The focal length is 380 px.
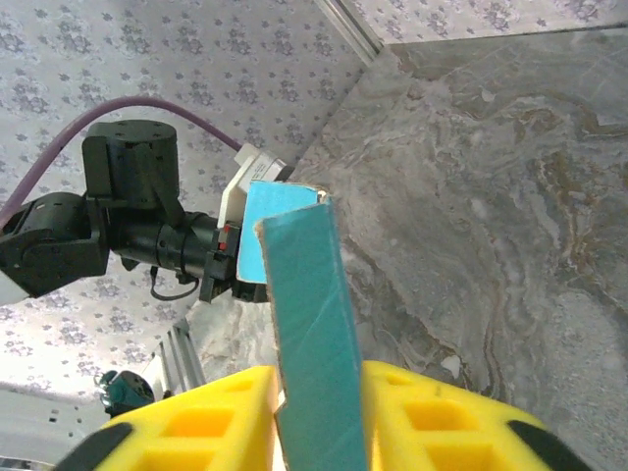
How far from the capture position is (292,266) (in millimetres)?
88

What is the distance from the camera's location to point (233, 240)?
0.984ft

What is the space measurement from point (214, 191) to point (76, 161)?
0.793ft

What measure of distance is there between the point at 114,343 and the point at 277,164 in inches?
26.58

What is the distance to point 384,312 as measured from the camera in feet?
1.506

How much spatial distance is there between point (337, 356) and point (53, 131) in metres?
0.704

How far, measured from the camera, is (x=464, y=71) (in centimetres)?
57.3

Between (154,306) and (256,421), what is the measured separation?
2.643 feet

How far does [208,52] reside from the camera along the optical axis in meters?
0.677

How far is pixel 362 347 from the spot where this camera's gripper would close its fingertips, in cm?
38.0

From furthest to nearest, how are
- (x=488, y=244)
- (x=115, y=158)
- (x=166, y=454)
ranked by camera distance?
(x=488, y=244)
(x=115, y=158)
(x=166, y=454)

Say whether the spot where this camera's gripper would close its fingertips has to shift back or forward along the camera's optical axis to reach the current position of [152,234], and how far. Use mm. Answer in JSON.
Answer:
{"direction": "forward", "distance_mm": 238}

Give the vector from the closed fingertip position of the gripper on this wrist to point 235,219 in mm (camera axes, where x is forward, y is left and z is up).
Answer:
(230, 68, 49)

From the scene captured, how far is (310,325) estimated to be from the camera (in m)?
0.087

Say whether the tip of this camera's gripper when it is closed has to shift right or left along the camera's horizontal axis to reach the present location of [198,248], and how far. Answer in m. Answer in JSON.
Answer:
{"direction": "left", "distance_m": 0.100}

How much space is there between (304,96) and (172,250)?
556 mm

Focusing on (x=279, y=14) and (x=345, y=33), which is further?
(x=345, y=33)

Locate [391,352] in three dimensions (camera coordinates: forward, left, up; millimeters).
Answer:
(426, -84, -130)

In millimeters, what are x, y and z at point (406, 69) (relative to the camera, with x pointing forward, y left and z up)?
(686, -164, 300)

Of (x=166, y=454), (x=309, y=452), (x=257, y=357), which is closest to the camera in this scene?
(x=166, y=454)

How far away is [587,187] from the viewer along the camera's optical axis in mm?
365

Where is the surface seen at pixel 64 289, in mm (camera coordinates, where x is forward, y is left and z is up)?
(704, 465, -100)

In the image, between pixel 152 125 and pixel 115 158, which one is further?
pixel 152 125

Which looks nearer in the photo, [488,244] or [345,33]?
[488,244]

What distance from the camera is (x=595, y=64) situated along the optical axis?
424 mm

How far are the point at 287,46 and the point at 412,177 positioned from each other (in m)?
0.393

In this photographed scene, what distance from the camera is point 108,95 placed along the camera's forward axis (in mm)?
630
